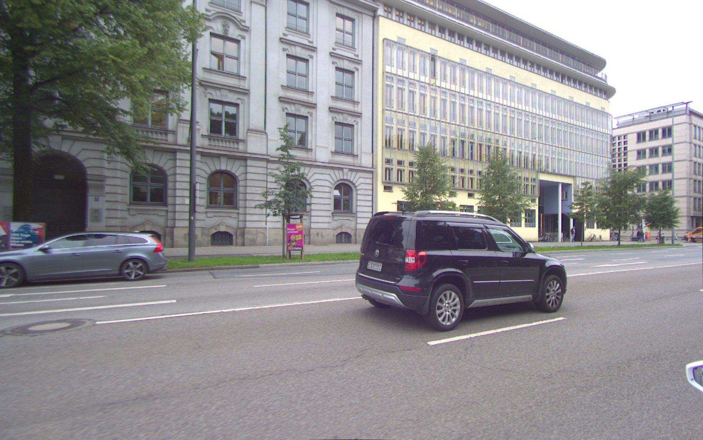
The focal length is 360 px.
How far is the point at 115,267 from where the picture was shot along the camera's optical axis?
1038 centimetres

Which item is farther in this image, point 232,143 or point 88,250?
point 232,143

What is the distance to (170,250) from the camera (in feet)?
36.5

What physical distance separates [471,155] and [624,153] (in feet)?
176

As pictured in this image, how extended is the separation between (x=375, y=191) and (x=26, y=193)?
72.3 feet

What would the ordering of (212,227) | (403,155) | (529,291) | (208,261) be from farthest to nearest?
(403,155) → (212,227) → (208,261) → (529,291)

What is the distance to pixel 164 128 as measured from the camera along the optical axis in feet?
71.9

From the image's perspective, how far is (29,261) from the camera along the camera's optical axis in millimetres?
9554

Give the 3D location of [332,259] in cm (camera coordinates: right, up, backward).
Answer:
(-30, -50, -500)

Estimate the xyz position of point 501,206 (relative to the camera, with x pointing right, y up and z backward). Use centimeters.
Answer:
(988, 104, -2419)

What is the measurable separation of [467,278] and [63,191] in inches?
915

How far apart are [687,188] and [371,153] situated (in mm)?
65831

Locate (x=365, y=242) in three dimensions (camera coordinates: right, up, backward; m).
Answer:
(0.14, -0.24, -4.47)

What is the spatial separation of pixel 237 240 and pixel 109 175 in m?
7.98

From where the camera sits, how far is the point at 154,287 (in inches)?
324

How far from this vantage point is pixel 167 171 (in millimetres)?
22054

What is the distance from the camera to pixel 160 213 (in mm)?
21969

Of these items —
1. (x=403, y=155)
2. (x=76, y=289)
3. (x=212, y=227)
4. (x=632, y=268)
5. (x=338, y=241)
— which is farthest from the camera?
(x=403, y=155)

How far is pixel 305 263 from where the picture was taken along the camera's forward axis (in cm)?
1484

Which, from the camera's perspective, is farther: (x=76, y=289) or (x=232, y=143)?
(x=232, y=143)

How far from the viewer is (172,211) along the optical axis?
22.2m

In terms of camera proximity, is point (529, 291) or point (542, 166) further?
point (542, 166)

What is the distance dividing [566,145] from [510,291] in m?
45.7
